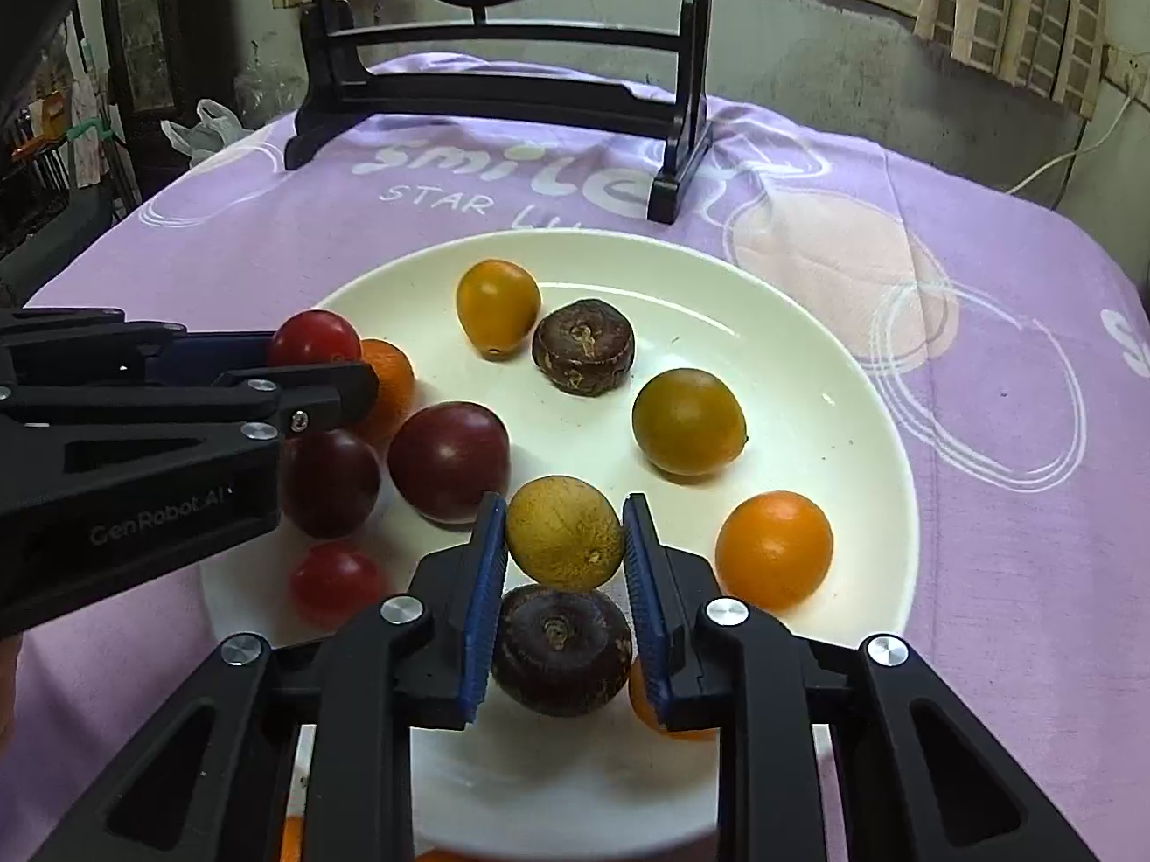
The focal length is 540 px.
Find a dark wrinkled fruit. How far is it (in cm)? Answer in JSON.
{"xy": [584, 344], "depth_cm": 22.0}
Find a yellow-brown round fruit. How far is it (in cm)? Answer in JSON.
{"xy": [686, 419], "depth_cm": 18.1}
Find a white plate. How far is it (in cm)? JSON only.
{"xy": [520, 786], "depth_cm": 11.8}
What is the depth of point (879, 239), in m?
0.305
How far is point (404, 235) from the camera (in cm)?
31.9
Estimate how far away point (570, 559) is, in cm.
10.7
